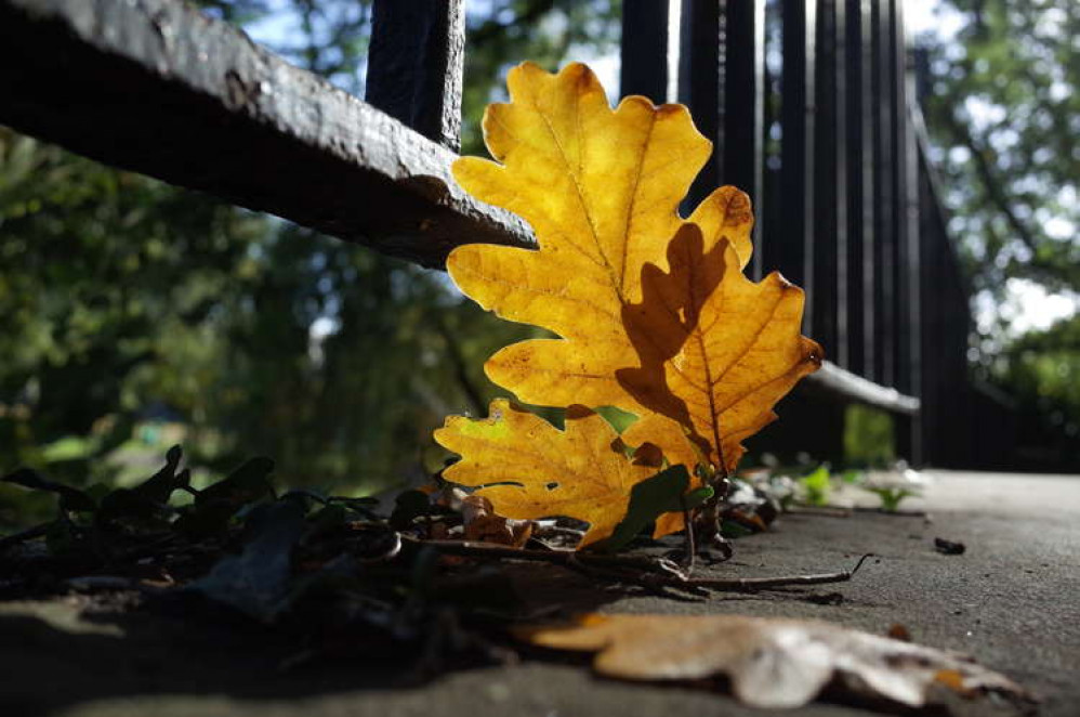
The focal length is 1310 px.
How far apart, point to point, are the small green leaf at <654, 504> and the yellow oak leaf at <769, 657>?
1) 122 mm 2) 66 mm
2)
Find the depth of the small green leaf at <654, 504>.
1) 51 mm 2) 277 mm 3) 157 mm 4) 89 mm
2)
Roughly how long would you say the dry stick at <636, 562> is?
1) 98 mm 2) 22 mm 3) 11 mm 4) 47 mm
1)
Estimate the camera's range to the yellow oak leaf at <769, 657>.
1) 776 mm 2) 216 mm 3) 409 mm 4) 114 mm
2)
